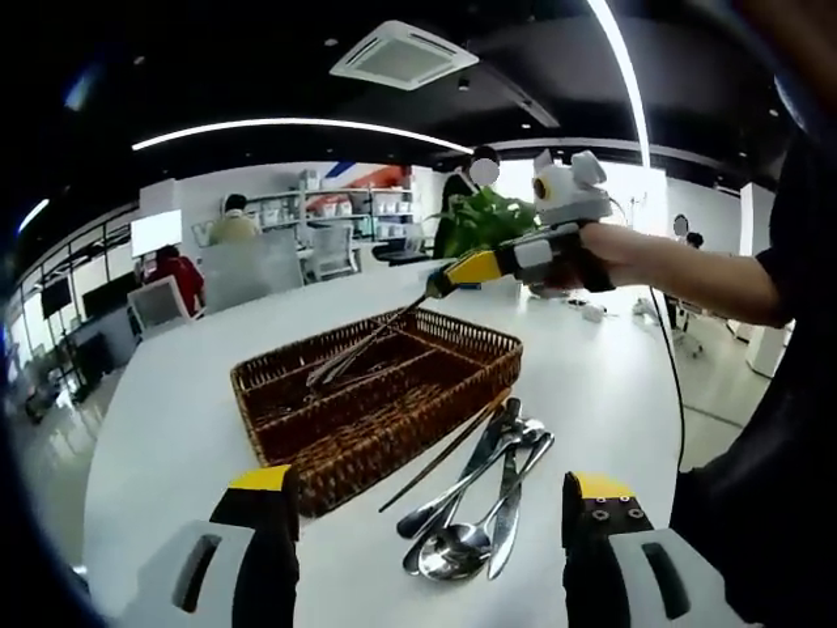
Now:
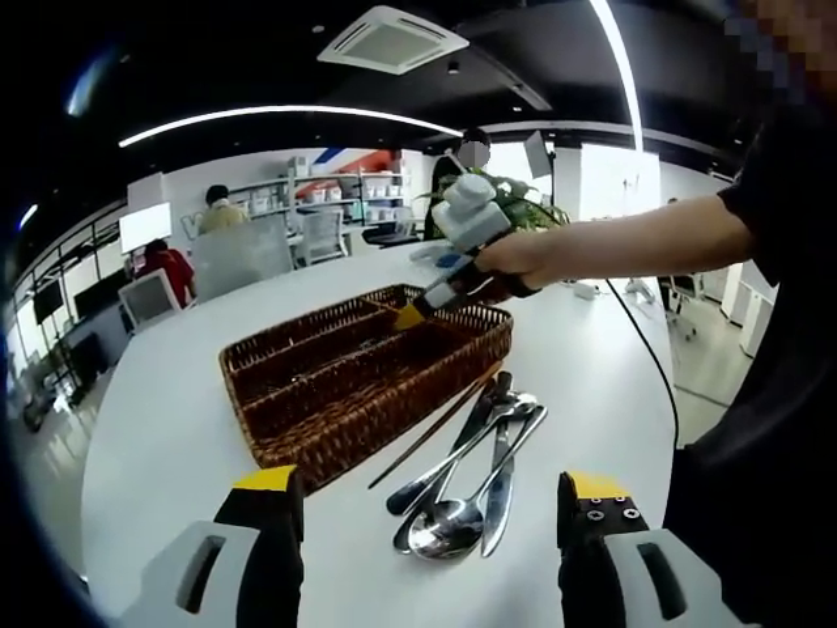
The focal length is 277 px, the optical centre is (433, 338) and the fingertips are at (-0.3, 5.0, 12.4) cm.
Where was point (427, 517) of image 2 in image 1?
[437, 542]
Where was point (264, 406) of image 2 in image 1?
[277, 428]
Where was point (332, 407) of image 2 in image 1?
[344, 430]
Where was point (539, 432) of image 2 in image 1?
[546, 459]
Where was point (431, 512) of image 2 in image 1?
[440, 536]
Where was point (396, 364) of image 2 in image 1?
[407, 388]
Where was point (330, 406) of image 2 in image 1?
[341, 429]
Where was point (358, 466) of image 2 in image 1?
[369, 490]
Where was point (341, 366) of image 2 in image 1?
[354, 391]
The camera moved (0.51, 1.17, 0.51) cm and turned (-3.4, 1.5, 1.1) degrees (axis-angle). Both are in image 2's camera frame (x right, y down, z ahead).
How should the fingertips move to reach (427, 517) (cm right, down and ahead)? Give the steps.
Same point in image 1: (437, 542)
Lens distortion: too large to triangulate
Depth by eye ≈ 14.6 cm
Right of the camera ≈ -0.4 cm
Down from the camera ≈ 11.1 cm
From the fingertips = (right, down, depth) − fingertips = (-0.4, 11.1, 14.6) − (-0.3, 5.0, 12.4) = (-0.1, 6.1, 2.2) cm
Between the fingers? no
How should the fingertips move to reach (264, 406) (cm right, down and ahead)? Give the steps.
Same point in image 1: (277, 428)
Lens distortion: too large to triangulate
Depth by eye ≈ 22.0 cm
Right of the camera ≈ -15.9 cm
Down from the camera ≈ 6.3 cm
From the fingertips = (right, down, depth) − fingertips = (-15.9, 6.3, 22.0) − (-0.3, 5.0, 12.4) = (-15.6, 1.3, 9.6) cm
Between the fingers? no
